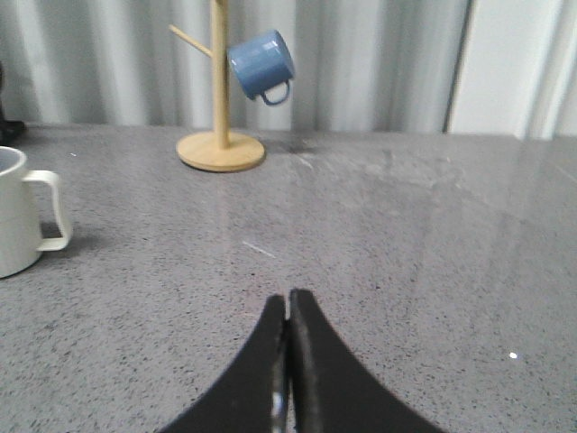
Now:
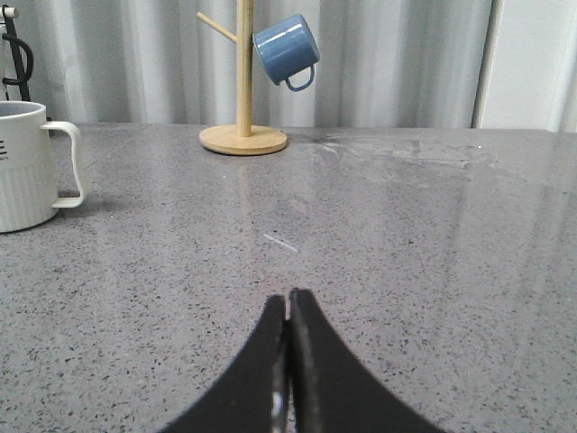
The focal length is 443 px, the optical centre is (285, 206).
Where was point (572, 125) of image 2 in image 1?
[539, 129]
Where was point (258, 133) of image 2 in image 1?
[236, 143]
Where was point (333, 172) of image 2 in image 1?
[308, 194]
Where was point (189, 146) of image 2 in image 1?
[168, 159]
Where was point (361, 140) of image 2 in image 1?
[337, 149]
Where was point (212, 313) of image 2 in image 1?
[195, 377]
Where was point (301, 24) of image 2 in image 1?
[276, 42]
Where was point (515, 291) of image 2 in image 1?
[465, 344]
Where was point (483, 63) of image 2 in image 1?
[456, 69]
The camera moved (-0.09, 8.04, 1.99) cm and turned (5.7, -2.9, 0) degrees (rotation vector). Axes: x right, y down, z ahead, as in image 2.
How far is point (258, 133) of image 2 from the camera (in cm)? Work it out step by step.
In image 1: (236, 143)
Lens distortion: small
Corrected for the turn = (236, 143) rotated by (-5.7, 2.9, 0) degrees = (259, 188)
Shift in y = 188 − 133 = 55 px
Pixels from centre = 188 − 206 = -18 px
Depth = (focal length × move down − pixels from centre × move ahead) ÷ shift = (443 × 8.04 − (-18) × 1.99) ÷ 55 = (3561.72 − (-35.82)) ÷ 55 = 3597.54 ÷ 55 = 65.4 cm
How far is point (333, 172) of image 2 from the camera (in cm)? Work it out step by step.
In image 1: (308, 194)
Lens distortion: small
Corrected for the turn = (308, 194) rotated by (-5.7, 2.9, 0) degrees = (331, 238)
Shift in y = 238 − 172 = 66 px
Pixels from centre = 238 − 206 = 32 px
Depth = (focal length × move down − pixels from centre × move ahead) ÷ shift = (443 × 8.04 − 32 × 1.99) ÷ 66 = (3561.72 − 63.68) ÷ 66 = 3498.04 ÷ 66 = 53.0 cm
